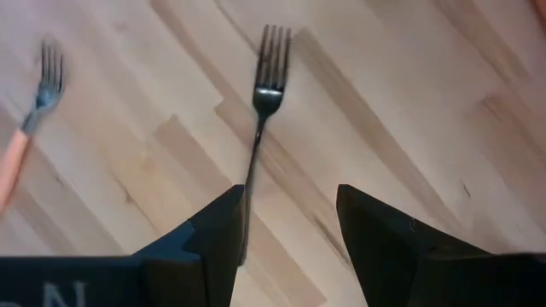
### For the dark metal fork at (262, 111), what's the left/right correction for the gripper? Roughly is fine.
left by 2 centimeters

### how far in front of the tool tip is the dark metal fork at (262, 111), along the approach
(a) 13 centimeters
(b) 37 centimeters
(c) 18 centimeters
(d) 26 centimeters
(a)

